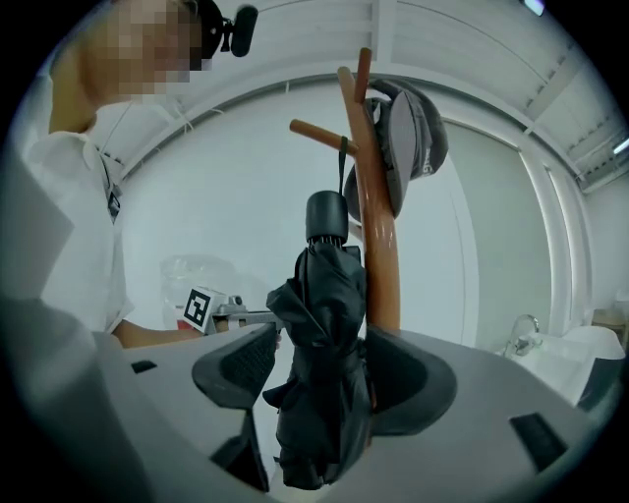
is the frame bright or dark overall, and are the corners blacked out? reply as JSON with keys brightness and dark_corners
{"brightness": "bright", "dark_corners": true}
Give me the depth of point 447,306. No need to be exact.
468 mm.
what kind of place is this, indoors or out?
Indoors, white-walled room
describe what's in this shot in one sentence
A wide fisheye view shows gripper jaws around a folded black umbrella hanging from a brown wooden stand that also holds a dark grey cap, with a person in white on the left.
Has the umbrella near 323,364 got more than 150 mm of space between it and the camera? True or false?
False.
